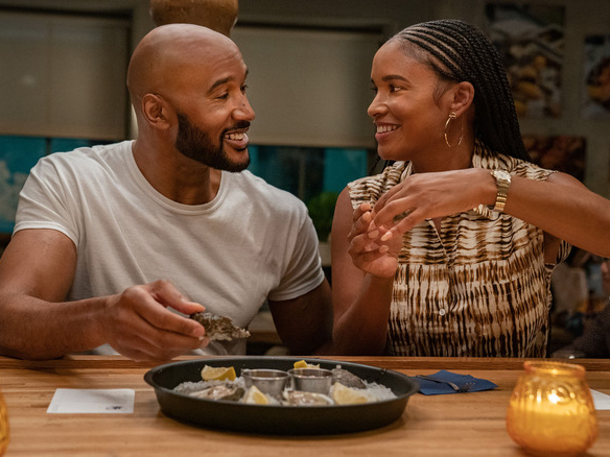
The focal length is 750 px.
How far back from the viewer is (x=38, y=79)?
232 inches

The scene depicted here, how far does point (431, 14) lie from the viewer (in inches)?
224

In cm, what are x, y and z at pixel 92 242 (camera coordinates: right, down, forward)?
(-52, 3, 182)

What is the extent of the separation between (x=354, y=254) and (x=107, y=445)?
0.70m

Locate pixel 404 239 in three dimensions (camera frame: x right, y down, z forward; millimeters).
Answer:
(243, 27, 1848)

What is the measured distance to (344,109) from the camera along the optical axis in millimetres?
6294

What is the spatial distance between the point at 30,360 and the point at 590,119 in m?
5.30

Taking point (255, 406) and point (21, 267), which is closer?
point (255, 406)

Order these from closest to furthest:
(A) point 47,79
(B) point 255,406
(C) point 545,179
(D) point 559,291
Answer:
(B) point 255,406 < (C) point 545,179 < (D) point 559,291 < (A) point 47,79

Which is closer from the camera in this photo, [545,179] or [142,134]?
[545,179]

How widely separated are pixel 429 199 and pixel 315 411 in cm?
59

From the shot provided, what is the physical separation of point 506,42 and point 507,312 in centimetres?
433

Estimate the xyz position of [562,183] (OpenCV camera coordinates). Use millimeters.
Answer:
(554, -98, 1640)

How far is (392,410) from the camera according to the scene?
103cm

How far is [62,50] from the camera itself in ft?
19.4

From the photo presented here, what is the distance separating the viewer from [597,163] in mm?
5910

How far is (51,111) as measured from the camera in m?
5.91

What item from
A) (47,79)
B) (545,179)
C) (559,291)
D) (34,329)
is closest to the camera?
(34,329)

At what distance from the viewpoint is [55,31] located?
588 cm

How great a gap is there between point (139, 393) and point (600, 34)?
556cm

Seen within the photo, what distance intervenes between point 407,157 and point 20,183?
4906 millimetres

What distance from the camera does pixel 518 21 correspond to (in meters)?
5.68

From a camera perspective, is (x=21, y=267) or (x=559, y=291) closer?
(x=21, y=267)
